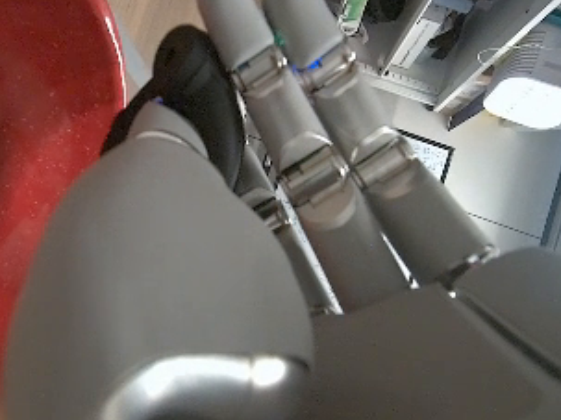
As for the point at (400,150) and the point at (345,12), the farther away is the point at (345,12).
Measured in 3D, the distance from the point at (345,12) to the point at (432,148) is 0.80 m.
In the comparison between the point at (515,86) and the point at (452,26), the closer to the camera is the point at (515,86).
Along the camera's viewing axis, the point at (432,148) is 2.26 m out.
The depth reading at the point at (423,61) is 2.37 m.
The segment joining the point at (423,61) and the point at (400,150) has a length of 2.48 m.
